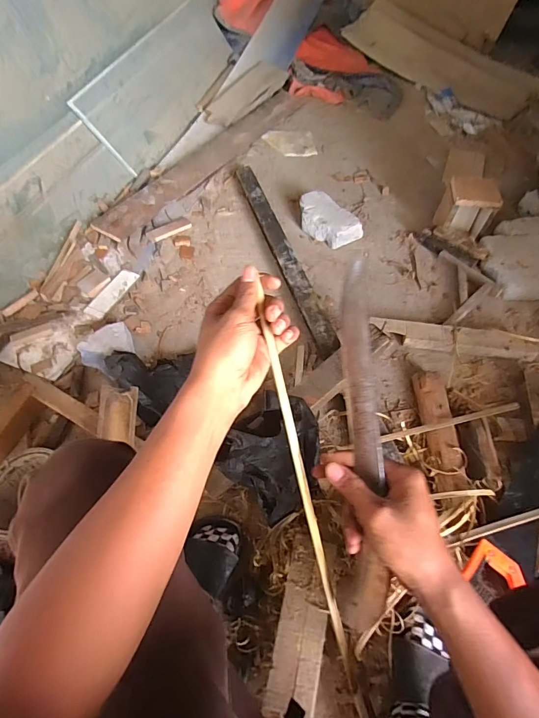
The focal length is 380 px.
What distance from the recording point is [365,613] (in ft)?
1.210

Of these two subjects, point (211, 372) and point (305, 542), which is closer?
point (211, 372)

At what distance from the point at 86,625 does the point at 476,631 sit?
28.3 cm

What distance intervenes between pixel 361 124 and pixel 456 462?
1.383 metres

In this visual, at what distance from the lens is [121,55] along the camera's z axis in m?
1.324

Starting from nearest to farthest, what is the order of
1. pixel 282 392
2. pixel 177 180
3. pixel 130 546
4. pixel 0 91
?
pixel 130 546 → pixel 282 392 → pixel 0 91 → pixel 177 180

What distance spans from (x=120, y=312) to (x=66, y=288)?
0.183m

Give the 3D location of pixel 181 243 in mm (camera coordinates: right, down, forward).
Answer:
(-274, -362, 1198)

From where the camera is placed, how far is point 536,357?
3.166 feet

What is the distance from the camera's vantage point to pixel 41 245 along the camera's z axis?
43.94 inches

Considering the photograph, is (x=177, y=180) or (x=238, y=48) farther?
(x=238, y=48)

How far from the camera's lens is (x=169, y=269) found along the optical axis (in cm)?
114.3

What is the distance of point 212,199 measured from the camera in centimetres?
130.3

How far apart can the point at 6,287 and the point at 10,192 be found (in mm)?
280

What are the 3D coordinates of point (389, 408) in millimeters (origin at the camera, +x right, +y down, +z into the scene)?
(282, 117, 904)

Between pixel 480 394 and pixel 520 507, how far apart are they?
0.274m

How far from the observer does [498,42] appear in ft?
5.795

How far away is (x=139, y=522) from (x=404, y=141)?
1.640 m

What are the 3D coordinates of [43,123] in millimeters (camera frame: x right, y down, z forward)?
(-673, -702, 1146)

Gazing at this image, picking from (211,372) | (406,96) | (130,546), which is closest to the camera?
(130,546)

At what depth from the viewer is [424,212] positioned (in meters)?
1.283

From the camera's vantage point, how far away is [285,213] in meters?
1.250

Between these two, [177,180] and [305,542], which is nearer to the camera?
[305,542]
